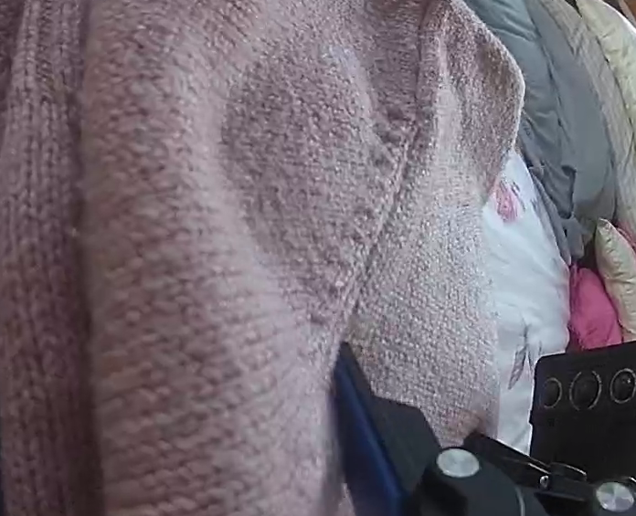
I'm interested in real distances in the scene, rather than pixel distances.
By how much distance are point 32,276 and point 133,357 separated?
20mm

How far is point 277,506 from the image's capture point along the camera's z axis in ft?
0.246

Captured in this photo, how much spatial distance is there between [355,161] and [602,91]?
1195 mm

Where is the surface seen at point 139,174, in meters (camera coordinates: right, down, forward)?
(-0.025, -0.012, 0.077)

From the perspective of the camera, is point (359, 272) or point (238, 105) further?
point (359, 272)

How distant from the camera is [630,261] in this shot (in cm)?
96.3

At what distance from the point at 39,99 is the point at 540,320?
0.629 metres

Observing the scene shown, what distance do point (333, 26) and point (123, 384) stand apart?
101mm

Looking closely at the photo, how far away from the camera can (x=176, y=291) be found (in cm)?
7.4

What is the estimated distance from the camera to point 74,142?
80mm

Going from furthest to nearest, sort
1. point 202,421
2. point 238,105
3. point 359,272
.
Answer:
point 359,272
point 238,105
point 202,421

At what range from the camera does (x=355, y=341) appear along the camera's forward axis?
121 mm

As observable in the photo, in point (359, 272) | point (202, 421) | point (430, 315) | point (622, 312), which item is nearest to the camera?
point (202, 421)

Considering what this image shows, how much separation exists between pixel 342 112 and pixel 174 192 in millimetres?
58

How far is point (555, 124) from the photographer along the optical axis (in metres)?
1.024

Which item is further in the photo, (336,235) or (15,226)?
(336,235)

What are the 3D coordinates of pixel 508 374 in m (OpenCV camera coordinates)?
(0.182, 0.109, 0.502)

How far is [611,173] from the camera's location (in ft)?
3.357

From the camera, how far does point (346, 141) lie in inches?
4.83

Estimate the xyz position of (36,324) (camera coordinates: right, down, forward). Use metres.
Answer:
(-0.040, 0.010, 0.074)

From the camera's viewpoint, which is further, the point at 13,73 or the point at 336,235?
the point at 336,235

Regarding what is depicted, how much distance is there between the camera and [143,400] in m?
0.071

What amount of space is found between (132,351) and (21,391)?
0.063 feet
